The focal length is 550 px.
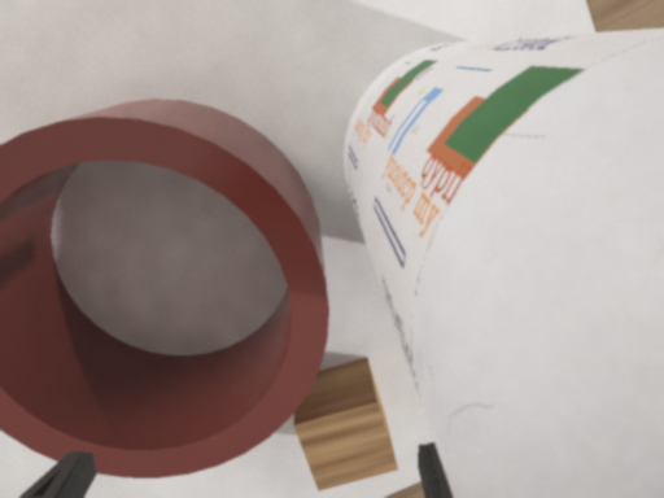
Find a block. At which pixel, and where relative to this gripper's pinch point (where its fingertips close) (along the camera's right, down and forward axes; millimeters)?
(344, 427), offset (19, 13, 61)

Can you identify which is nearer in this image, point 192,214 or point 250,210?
point 250,210

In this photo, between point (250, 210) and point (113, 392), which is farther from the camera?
point (113, 392)

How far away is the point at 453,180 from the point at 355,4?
0.365 feet

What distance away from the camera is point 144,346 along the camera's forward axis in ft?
0.614

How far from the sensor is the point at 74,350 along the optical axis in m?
0.167

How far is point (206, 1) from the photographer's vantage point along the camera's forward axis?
15.3 centimetres

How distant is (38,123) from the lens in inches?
6.35

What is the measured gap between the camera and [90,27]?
0.503ft

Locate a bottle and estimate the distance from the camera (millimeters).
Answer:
(524,254), 42 millimeters

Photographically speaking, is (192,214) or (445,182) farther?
(192,214)

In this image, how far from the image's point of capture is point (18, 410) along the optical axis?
13.8cm

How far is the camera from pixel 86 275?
178 millimetres

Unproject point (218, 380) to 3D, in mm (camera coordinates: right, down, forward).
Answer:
(-35, 40, 170)

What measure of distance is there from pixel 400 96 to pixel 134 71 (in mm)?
85

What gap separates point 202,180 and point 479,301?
3.46 inches

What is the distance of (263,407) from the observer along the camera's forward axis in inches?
5.57

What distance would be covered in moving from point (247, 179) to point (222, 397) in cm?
7.0

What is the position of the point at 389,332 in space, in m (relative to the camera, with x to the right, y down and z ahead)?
(0.020, 0.029, 0.190)
